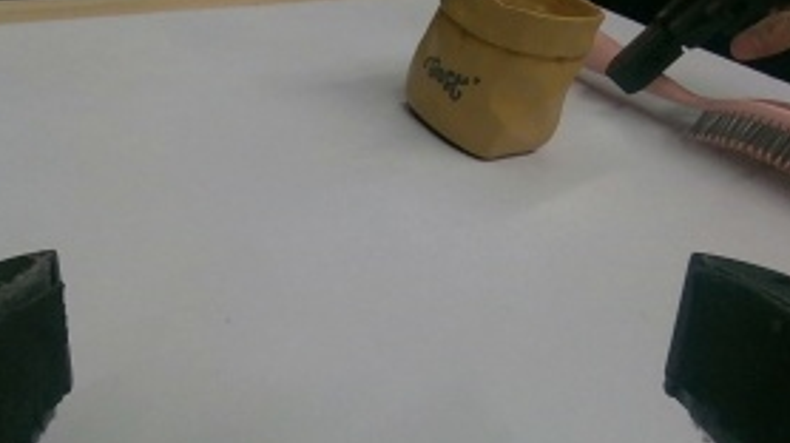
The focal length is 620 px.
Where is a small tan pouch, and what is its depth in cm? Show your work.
Location: (507, 41)
Opposite edges: (426, 29), (563, 92)
Apparent span = sqrt((563 - 426)^2 + (92 - 29)^2) = 151 px
True span: about 7.6 cm
Depth = focal length * true span / apparent span = 620 * 7.6 / 151 = 31.2 cm
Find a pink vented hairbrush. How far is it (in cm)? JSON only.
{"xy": [788, 137], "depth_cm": 36.1}
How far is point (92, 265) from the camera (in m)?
0.21
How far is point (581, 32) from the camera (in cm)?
28.6
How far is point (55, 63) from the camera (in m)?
0.32
